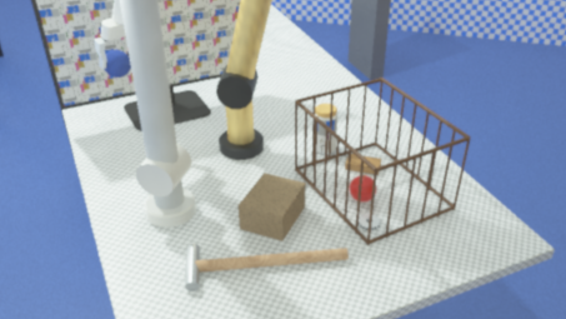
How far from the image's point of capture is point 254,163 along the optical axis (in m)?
1.495

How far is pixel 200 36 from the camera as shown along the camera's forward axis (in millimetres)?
1647

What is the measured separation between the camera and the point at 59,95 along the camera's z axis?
155.5 centimetres

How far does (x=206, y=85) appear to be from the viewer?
6.099ft

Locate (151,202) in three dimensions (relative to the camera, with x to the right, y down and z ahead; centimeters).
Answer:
(-29.2, 9.7, 130.9)

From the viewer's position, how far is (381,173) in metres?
1.452

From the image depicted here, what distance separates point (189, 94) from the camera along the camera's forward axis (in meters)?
1.788

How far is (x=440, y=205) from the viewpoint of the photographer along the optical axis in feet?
4.220

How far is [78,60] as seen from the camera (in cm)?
153.1

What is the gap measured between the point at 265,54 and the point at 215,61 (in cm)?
38.9

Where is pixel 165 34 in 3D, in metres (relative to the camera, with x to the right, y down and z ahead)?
(-0.314, -0.336, 1.599)

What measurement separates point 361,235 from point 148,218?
1.566 ft
